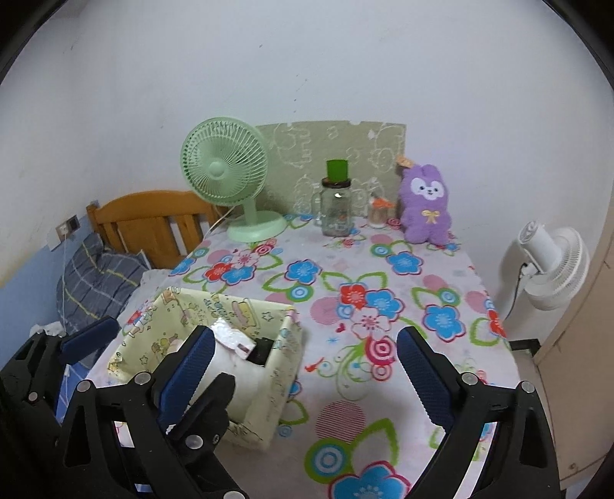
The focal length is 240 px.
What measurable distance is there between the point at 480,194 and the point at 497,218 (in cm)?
11.9

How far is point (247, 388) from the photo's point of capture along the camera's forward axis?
21.4 cm

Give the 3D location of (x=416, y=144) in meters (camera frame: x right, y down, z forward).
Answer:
(0.304, -0.325, 0.538)

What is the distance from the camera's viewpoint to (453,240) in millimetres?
547

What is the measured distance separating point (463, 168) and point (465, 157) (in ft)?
0.12

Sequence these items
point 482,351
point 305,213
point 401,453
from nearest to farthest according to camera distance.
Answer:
point 401,453, point 482,351, point 305,213

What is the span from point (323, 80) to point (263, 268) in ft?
1.69

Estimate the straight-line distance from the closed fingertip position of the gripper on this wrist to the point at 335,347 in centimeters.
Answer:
21.8

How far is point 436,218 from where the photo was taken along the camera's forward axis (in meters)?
0.51

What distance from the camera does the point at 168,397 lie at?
0.06 metres

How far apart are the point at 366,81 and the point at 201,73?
1.636ft

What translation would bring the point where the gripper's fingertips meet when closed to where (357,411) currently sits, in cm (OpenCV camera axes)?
(6.1, 14.2, 11.0)

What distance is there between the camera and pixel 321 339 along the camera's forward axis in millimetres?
338

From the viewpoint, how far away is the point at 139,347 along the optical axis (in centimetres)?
23.8

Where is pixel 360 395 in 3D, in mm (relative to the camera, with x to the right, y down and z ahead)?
(69, 166, 258)

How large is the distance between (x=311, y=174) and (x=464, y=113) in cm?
49.8

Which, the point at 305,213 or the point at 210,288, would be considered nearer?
the point at 210,288

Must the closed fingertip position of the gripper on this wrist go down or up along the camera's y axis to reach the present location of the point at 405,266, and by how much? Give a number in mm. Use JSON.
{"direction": "up", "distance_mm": 28}

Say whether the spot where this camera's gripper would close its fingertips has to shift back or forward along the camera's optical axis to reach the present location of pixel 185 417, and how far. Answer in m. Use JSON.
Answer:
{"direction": "back", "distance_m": 0.057}

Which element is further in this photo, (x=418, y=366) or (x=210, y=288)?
(x=210, y=288)

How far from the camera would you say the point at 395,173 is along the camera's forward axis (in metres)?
0.60

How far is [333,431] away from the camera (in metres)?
0.22

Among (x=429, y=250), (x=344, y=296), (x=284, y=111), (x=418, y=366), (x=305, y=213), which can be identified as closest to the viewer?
(x=418, y=366)

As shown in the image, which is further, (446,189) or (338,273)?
(446,189)

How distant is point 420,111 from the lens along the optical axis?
1.581 feet

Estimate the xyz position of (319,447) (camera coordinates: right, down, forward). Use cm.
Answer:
(1.6, 20.6, 20.5)

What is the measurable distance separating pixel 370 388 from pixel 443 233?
43.0 cm
